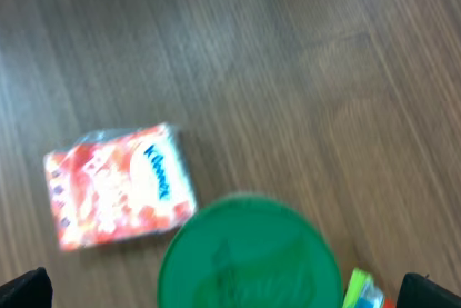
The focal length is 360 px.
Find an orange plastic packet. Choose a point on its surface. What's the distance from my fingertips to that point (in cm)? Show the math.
Where the fingertips would meet: at (223, 290), depth ≈ 9.5 cm
Orange plastic packet: at (122, 197), depth ≈ 18.8 cm
Forward = object depth - fingertip depth = 18.8 - 9.5 = 9.3 cm
Right of the fingertips ≈ -5.3 cm
Down from the fingertips ≈ -1.4 cm
Total distance = sqrt(forward^2 + right^2 + down^2) = sqrt(9.3^2 + (-5.3)^2 + (-1.4)^2) = 10.8 cm
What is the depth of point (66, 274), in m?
0.212
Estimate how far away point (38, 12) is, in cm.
22.5
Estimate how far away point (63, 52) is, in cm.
22.2
